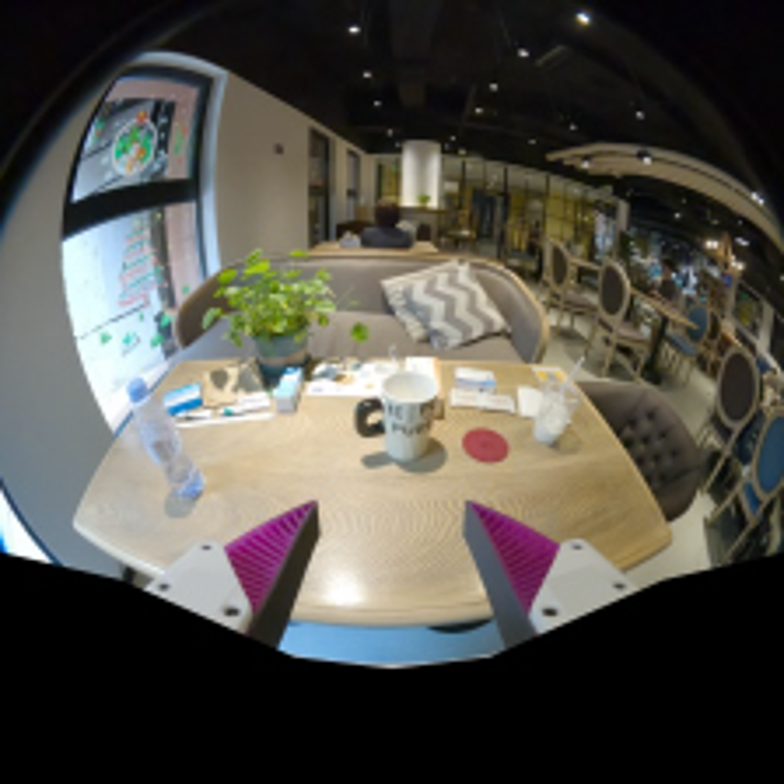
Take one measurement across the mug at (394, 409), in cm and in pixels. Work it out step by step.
True span: about 13.3 cm
Edge pixels: (386, 451), (402, 372)
Span in the image = sqrt((402 - 386)^2 + (451 - 372)^2) = 81 px
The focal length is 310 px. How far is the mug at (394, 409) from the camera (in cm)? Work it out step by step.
Depth = focal length * true span / span in the image = 310 * 13.3 / 81 = 50.9 cm
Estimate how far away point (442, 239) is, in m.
5.129
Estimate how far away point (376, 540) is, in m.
0.384
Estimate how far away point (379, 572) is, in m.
0.344
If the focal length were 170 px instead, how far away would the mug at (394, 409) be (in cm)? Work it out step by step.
Depth = focal length * true span / span in the image = 170 * 13.3 / 81 = 27.9 cm
